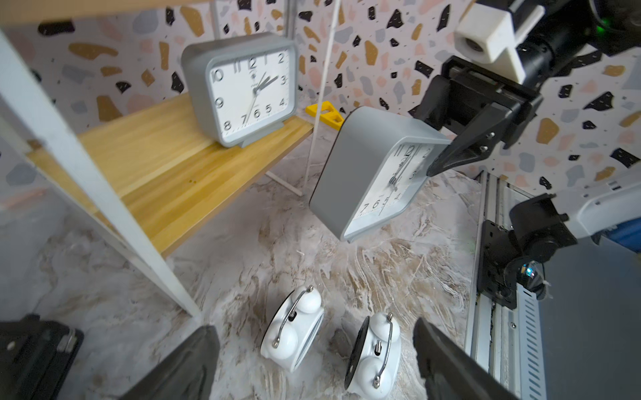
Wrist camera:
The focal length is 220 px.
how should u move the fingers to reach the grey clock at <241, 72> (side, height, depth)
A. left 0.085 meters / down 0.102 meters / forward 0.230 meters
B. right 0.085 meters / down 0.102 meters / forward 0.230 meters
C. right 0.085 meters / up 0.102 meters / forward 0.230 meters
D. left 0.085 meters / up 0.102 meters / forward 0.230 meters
D
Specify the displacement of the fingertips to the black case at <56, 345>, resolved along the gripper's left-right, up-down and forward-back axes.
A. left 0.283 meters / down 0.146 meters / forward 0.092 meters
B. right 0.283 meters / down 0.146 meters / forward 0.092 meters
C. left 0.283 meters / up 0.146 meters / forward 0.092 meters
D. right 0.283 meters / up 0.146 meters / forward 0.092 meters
A
